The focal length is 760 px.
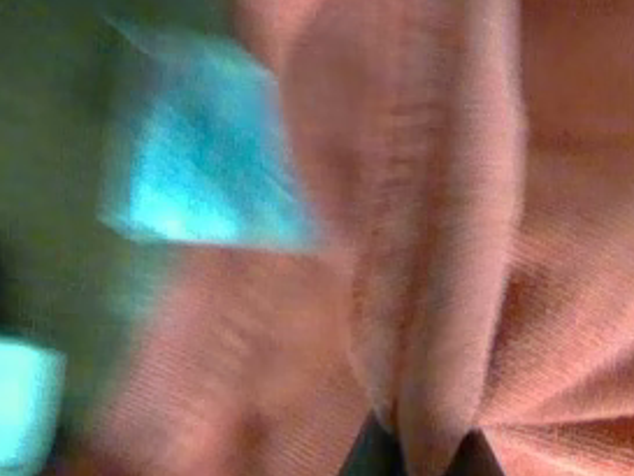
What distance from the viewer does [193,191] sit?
14.4 centimetres

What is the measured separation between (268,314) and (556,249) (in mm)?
60

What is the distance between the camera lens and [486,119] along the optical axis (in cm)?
12.7

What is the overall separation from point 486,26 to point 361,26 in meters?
0.022

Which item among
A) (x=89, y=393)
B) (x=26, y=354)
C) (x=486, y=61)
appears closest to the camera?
(x=486, y=61)

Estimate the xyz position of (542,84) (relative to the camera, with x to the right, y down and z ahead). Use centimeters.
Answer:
(4.0, -2.7, 13.0)

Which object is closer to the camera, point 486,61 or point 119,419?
point 486,61

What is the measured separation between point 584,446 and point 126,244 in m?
0.098

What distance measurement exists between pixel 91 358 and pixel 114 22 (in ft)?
0.233

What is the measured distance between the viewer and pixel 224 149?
142mm

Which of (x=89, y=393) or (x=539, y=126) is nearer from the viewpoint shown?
(x=539, y=126)

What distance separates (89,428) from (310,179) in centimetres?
7.8

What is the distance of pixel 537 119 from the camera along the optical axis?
13.0 cm

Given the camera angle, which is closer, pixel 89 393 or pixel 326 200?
pixel 326 200

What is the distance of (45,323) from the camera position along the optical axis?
0.552 ft

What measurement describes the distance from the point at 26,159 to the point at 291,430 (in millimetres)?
76

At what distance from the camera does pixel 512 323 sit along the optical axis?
132 millimetres

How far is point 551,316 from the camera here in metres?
0.130

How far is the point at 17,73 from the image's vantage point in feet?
0.491

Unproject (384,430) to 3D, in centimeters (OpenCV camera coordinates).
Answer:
(0.8, 2.1, 8.6)

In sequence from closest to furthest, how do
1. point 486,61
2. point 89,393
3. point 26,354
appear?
point 486,61
point 26,354
point 89,393

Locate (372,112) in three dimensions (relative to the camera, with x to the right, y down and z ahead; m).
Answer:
(0.010, -0.023, 0.135)

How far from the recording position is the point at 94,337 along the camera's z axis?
168 millimetres
